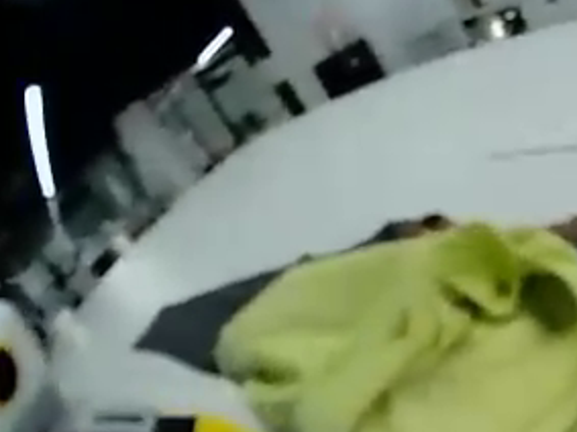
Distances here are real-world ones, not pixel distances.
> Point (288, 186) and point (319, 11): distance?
I get 94.5 in.
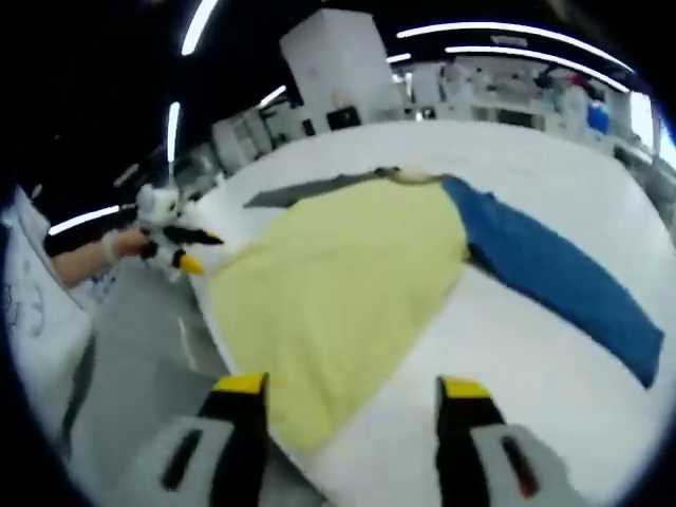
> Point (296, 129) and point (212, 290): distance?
I get 208.8 in.
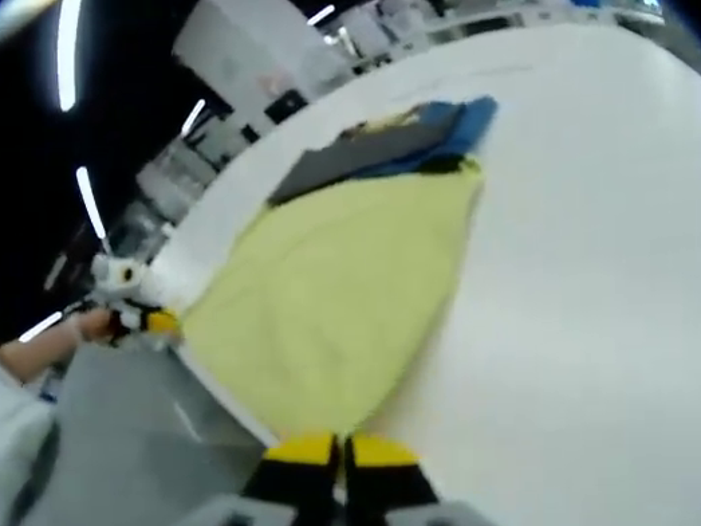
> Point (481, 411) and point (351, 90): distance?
I get 39.9 in.
